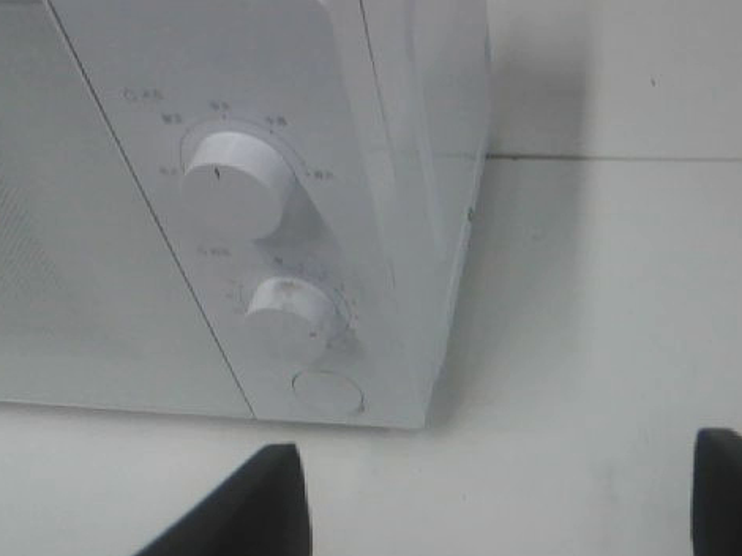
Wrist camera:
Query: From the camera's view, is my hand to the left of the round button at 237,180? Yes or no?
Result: No
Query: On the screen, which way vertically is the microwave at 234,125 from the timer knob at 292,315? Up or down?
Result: up
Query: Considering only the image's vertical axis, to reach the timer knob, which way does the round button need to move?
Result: down
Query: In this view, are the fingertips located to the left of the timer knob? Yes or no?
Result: No
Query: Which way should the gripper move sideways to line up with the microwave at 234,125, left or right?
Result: left
